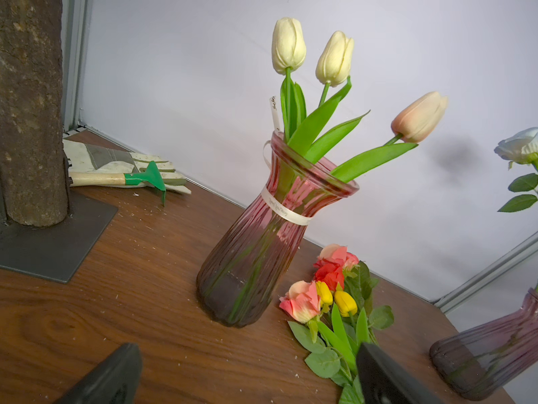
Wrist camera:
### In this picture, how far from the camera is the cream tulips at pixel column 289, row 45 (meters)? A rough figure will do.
Roughly 0.22 m

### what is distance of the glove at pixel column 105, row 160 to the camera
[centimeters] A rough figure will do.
Roughly 41 cm

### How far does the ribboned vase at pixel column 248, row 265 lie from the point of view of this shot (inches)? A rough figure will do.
Roughly 10 in

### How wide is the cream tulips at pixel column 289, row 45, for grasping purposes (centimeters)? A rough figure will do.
Roughly 3 cm

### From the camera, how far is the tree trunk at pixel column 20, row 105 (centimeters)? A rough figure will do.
Roughly 20 cm

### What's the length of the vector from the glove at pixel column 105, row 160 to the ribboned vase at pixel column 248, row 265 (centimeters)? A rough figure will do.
Roughly 34 cm

